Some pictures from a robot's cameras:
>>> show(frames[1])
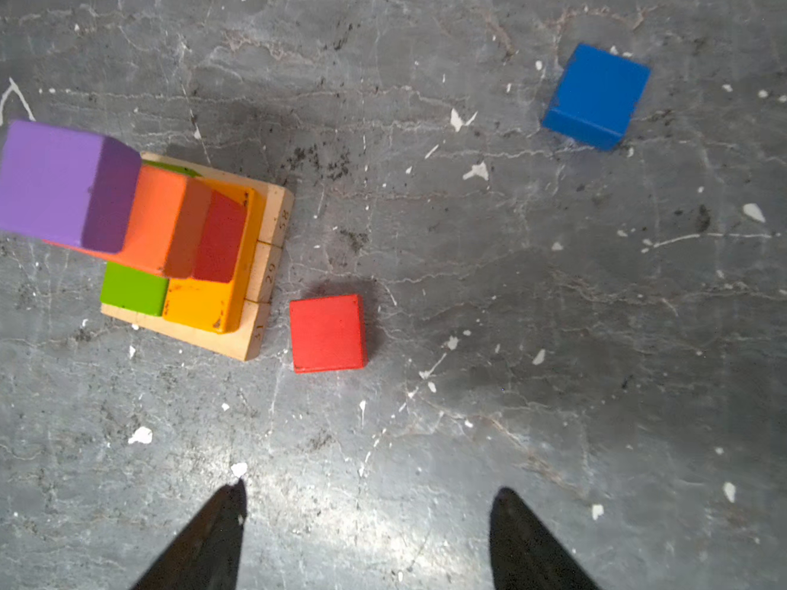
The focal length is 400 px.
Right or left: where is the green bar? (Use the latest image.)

Left

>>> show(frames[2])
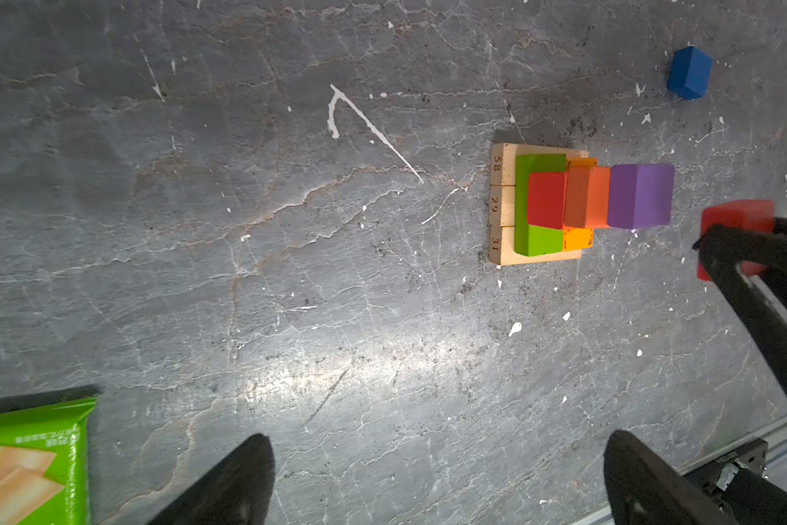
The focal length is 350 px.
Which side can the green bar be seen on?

Right

